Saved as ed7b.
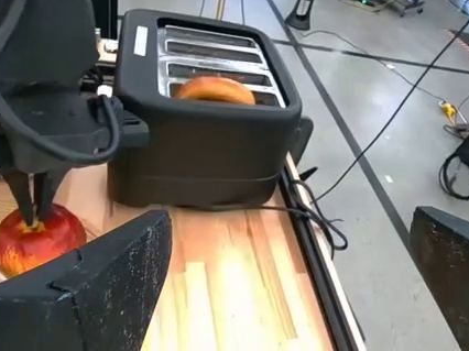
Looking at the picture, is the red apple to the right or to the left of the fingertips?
left
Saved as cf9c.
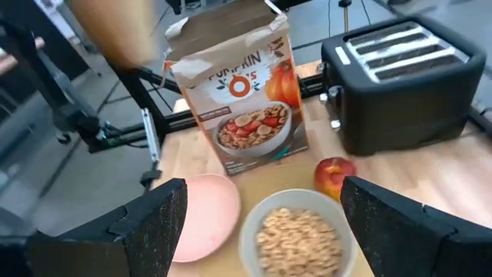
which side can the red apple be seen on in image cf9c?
right
